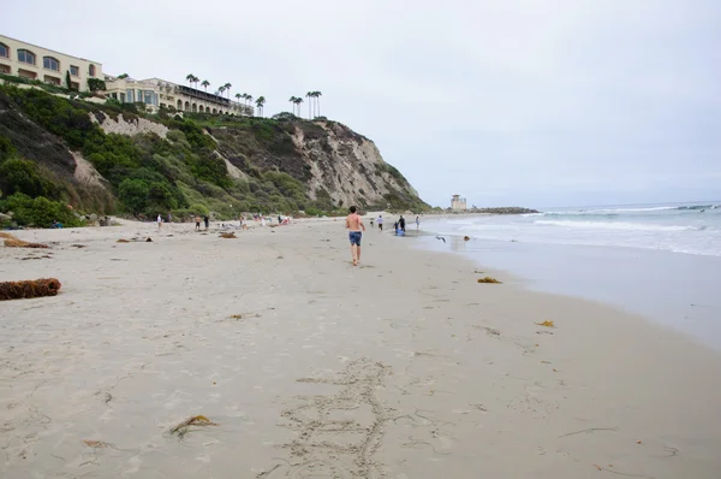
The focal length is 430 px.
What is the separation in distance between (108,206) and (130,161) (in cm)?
797

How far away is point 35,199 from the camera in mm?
20922

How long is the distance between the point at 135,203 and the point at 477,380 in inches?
1196

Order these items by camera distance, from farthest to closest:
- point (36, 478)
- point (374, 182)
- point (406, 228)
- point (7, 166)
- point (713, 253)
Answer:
point (374, 182)
point (406, 228)
point (7, 166)
point (713, 253)
point (36, 478)

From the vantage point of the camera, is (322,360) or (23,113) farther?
(23,113)

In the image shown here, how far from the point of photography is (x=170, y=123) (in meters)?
47.1

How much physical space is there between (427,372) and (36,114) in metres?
39.8

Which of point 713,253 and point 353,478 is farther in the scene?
point 713,253

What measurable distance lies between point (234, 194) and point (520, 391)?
41717 millimetres

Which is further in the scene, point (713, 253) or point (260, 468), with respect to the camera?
point (713, 253)

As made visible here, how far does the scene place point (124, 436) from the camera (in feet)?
8.71

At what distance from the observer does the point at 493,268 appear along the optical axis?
1132cm

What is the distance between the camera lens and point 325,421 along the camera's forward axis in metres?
2.91

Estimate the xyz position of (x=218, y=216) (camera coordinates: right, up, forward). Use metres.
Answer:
(-11.10, 1.83, 33.72)

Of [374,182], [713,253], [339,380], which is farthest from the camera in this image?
[374,182]

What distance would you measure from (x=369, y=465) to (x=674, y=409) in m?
2.41

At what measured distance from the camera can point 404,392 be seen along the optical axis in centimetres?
341

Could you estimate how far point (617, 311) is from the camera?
647 centimetres

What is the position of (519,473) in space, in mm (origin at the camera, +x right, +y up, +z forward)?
(886, -1301, 2408)

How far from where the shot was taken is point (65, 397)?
3.14 metres

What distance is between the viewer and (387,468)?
2396 millimetres

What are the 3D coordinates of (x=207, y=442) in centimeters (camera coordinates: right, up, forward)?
(-93, -123, 263)

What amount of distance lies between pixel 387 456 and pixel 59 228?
22327mm
